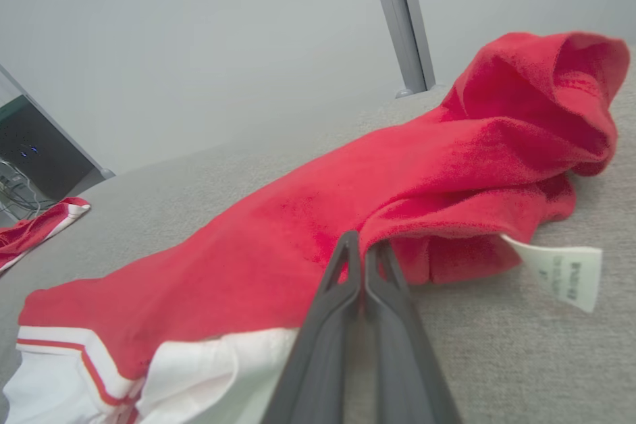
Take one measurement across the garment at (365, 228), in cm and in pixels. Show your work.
Physical size ≈ 28.2 cm
Edges: (86, 381), (616, 91)
Size in pixels = √((616 − 86)² + (381 − 91)²) = 604 px
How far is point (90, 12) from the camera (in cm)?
68.1
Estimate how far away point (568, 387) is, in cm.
11.3
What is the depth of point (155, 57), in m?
0.72
